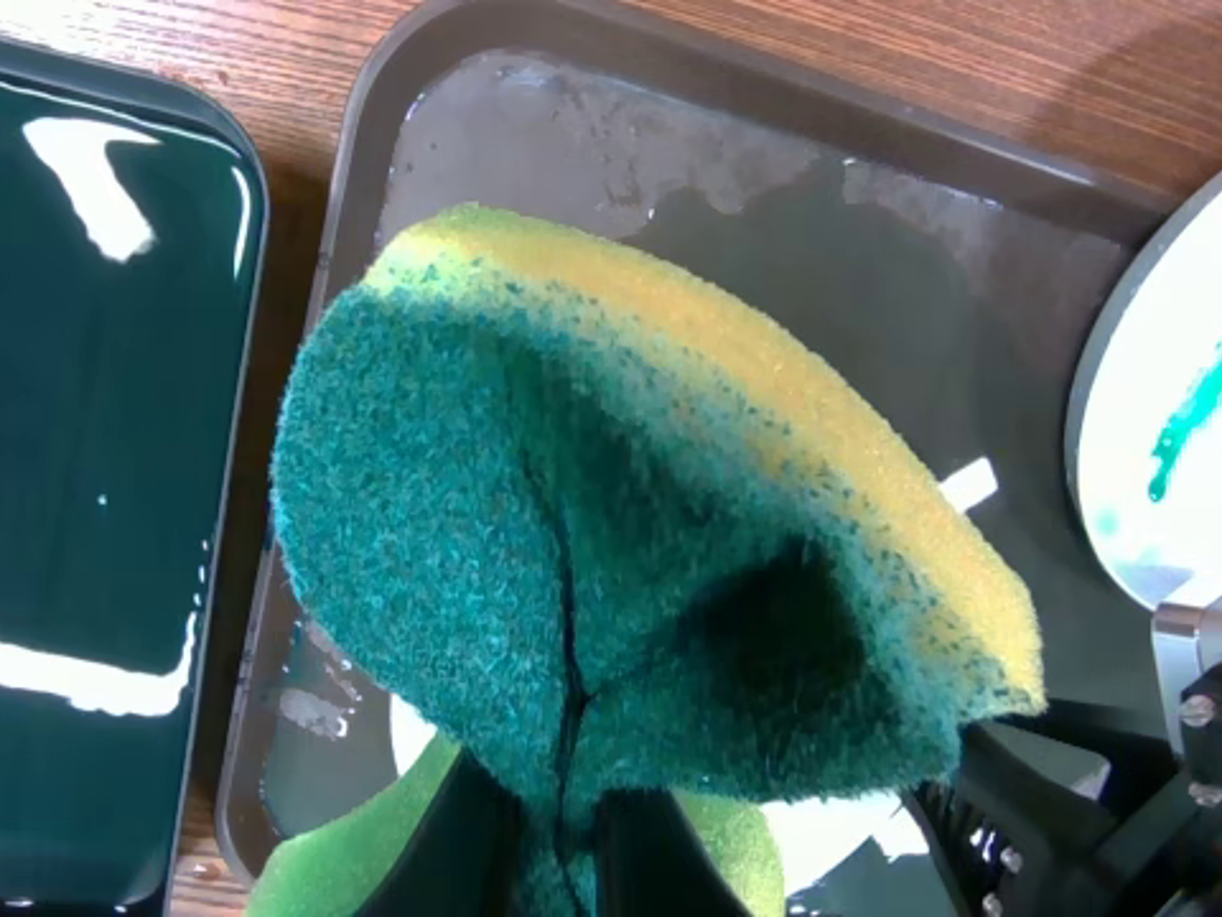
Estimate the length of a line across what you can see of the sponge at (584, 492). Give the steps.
Physical size ≈ 6.1 cm
Edges: (394, 243), (815, 796)
Size in pixels = √((815 − 394)² + (796 − 243)²) = 695 px
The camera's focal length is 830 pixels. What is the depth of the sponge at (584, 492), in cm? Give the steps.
Distance from the camera = focal length × physical size / size in pixels = 830 × 6.1 / 695 = 7.3 cm
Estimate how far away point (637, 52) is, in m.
0.225
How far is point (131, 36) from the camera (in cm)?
21.2
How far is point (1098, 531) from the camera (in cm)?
28.1
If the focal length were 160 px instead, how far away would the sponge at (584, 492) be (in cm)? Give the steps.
Distance from the camera = focal length × physical size / size in pixels = 160 × 6.1 / 695 = 1.4 cm
